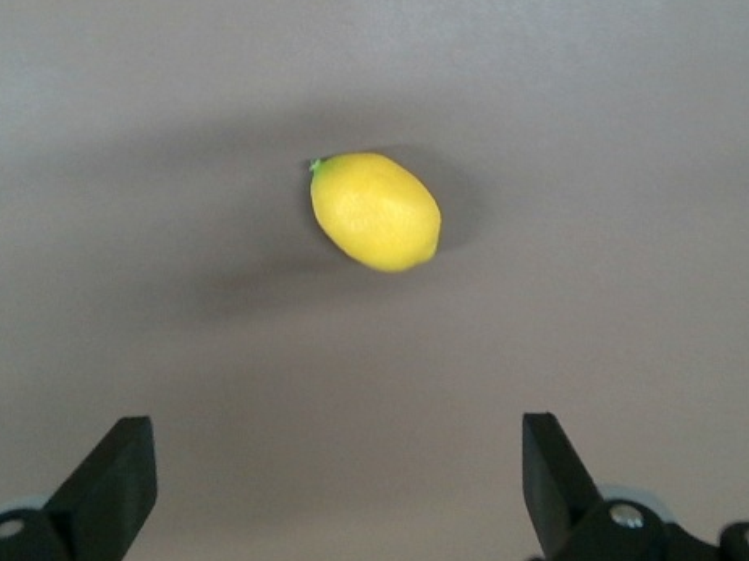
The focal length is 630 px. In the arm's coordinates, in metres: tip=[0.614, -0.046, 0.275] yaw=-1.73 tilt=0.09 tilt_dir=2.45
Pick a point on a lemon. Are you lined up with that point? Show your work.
Lemon: pixel (374, 209)
Going straight down, the gripper lands at: (376, 223)
Error right in the picture ~ 0.000 m
Error up in the picture ~ 0.008 m
Picture right, in the arm's axes = (cos(yaw), sin(yaw)) = (cos(-1.73), sin(-1.73)) = (-0.159, -0.987)
Picture up, in the arm's axes = (-sin(yaw), cos(yaw)) = (0.987, -0.159)
Move = error right * picture right + error up * picture up = 0.000 * (-0.159, -0.987) + 0.008 * (0.987, -0.159) = (0.008, -0.001) m
Goal = tip + move = (0.614, -0.046) + (0.008, -0.001) = (0.622, -0.047) m
Distance to move = sqrt(0.008**2 + (-0.001)**2) = 0.008 m
Lined up (within 0.02 m)? 0.008 < 0.02, so yes
